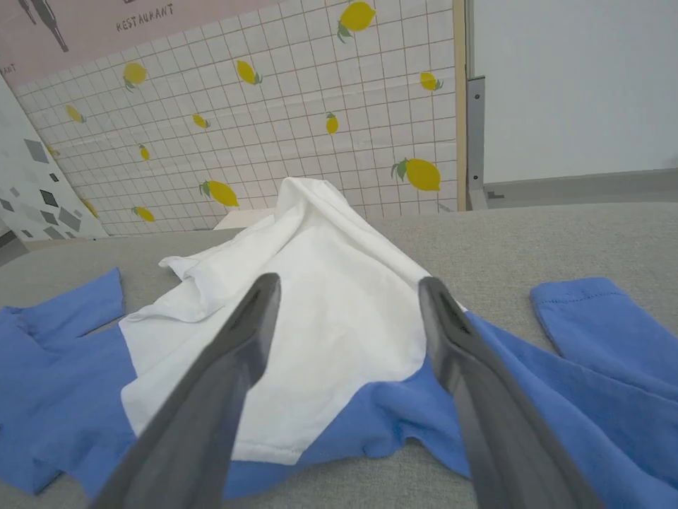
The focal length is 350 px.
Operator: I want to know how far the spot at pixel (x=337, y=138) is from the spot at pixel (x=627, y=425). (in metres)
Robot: 0.819 metres
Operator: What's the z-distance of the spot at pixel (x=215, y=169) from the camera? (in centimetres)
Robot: 102.5 centimetres
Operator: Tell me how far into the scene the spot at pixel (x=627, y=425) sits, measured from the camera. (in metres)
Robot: 0.170 metres
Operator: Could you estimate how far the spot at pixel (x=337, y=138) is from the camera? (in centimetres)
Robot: 88.1 centimetres
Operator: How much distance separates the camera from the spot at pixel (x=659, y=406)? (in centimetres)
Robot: 16.6 centimetres
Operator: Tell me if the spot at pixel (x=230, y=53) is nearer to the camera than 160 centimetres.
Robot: Yes
